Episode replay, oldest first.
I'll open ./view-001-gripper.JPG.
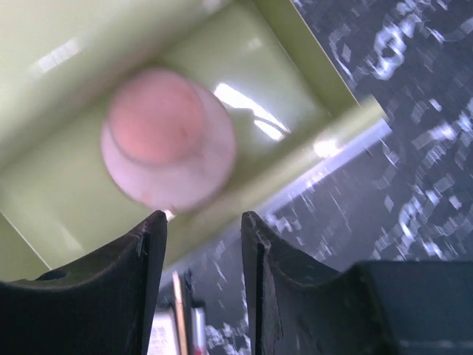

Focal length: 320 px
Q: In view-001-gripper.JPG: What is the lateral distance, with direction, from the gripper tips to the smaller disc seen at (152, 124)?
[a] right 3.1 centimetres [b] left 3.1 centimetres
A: [b]
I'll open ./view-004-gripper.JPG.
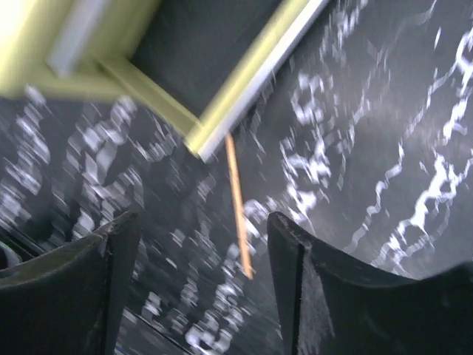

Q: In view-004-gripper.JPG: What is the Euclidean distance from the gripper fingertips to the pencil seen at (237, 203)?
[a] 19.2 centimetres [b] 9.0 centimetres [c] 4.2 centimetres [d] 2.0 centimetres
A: [a]
